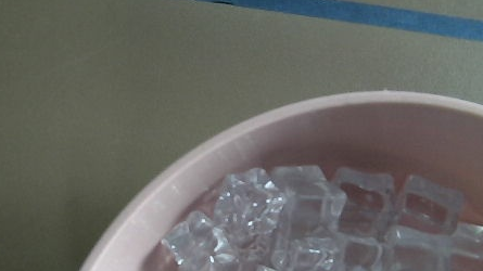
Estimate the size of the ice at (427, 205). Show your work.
Actual size ≈ 2.5 cm
Endpoints: (397, 196), (457, 215)
Size in pixels = √((457 − 397)² + (215 − 196)²) = 63 px
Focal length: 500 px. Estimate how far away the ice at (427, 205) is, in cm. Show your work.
Distance = focal length × actual size / size in pixels = 500 × 2.5 / 63 = 19.8 cm
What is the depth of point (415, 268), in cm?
19.1
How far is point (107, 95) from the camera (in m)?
0.241
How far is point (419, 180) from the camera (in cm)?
19.9
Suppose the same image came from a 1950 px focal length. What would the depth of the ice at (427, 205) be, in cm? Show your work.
Distance = focal length × actual size / size in pixels = 1950 × 2.5 / 63 = 77.4 cm
